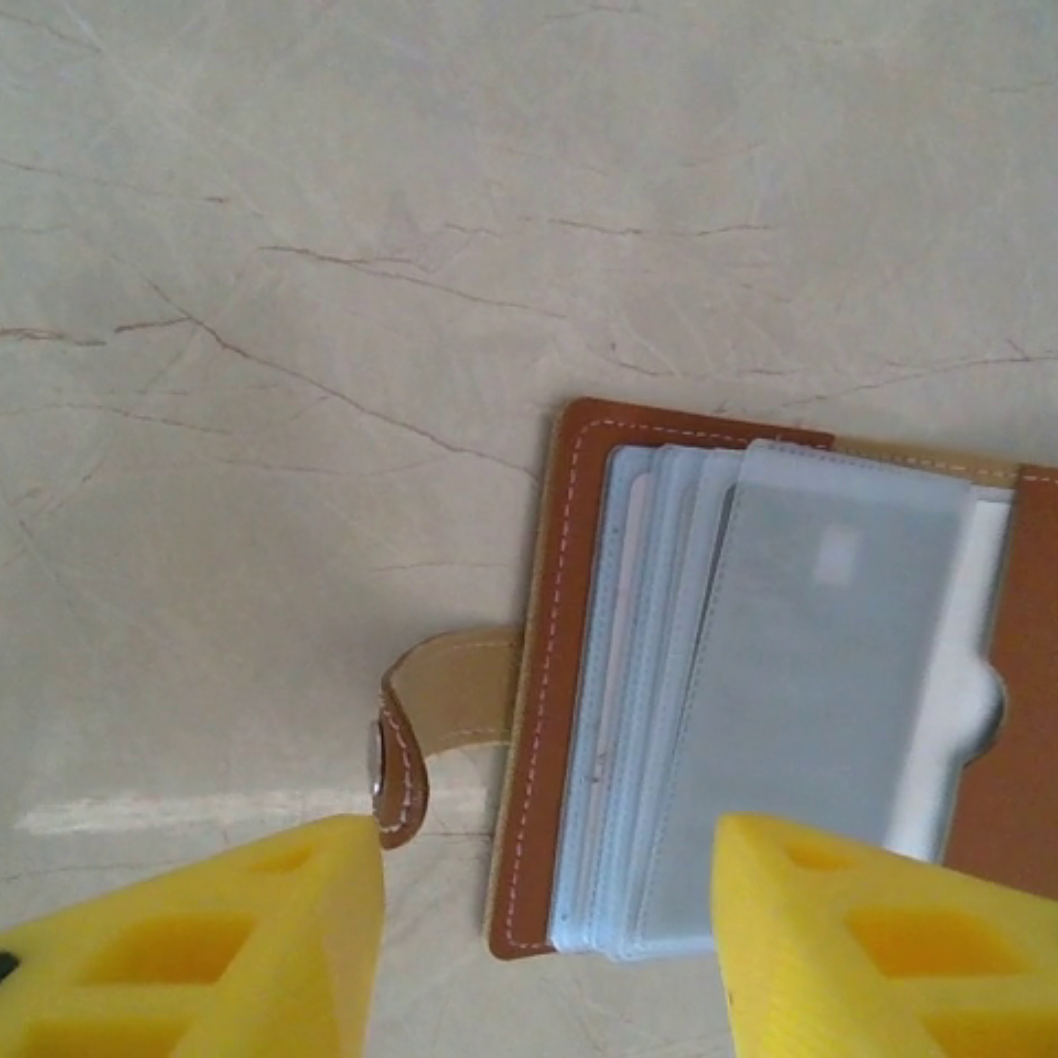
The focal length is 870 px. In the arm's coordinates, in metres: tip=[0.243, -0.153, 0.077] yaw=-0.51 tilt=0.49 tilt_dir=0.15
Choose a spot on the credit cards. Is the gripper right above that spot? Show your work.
Credit cards: at (814, 660)
Spot straight below the gripper: (407, 688)
Gap right in the picture ≈ 0.072 m
Gap up in the picture ≈ 0.001 m
Picture right, in the arm's axes = (cos(yaw), sin(yaw)) = (cos(-0.51), sin(-0.51)) = (0.873, -0.488)
Picture up, in the arm's axes = (-sin(yaw), cos(yaw)) = (0.488, 0.873)
Move = gap right * picture right + gap up * picture up = 0.072 * (0.873, -0.488) + 0.001 * (0.488, 0.873) = (0.063, -0.034) m
Target = tip + move = (0.243, -0.153) + (0.063, -0.034) = (0.306, -0.187) m
Distance to move = sqrt(0.063^2 + (-0.034)^2) = 0.072 m
Lined up (within 0.02 m)? 0.072 >= 0.02, so no
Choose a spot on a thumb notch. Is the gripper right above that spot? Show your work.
Thumb notch: at (977, 708)
Spot straight below the gripper: (407, 688)
Gap right in the picture ≈ 0.117 m
Gap up in the picture ≈ -0.017 m
Picture right, in the arm's axes = (cos(yaw), sin(yaw)) = (cos(-0.51), sin(-0.51)) = (0.873, -0.488)
Picture up, in the arm's axes = (-sin(yaw), cos(yaw)) = (0.488, 0.873)
Move = gap right * picture right + gap up * picture up = 0.117 * (0.873, -0.488) + (-0.017) * (0.488, 0.873) = (0.094, -0.072) m
Target = tip + move = (0.243, -0.153) + (0.094, -0.072) = (0.337, -0.225) m
Distance to move = sqrt(0.094^2 + (-0.072)^2) = 0.118 m
Lined up (within 0.02 m)? 0.118 >= 0.02, so no
